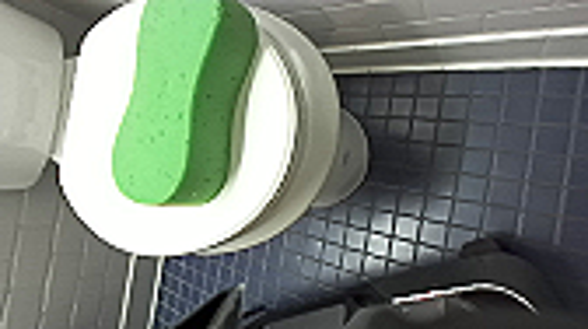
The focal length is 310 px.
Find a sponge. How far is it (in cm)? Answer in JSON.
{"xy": [183, 99], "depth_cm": 28.6}
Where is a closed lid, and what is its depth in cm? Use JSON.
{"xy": [271, 166], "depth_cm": 30.2}
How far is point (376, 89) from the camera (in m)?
0.710
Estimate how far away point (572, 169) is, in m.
0.518
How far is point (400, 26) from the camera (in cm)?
53.2
